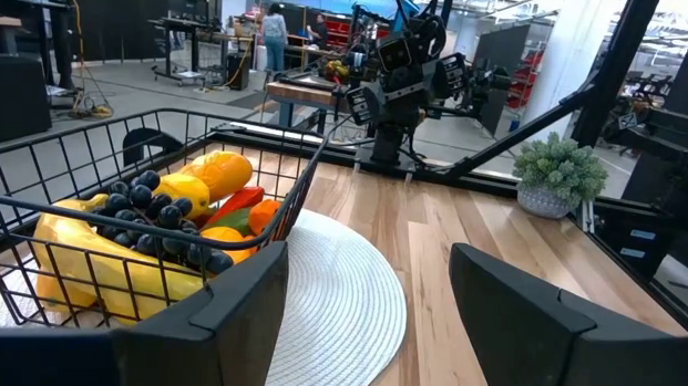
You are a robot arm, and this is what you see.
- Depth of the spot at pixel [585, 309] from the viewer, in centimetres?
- 6.6 cm
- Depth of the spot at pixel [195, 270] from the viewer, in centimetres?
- 26.0 cm
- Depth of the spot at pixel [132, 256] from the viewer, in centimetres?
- 25.2 cm
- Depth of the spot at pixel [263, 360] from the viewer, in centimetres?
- 8.3 cm
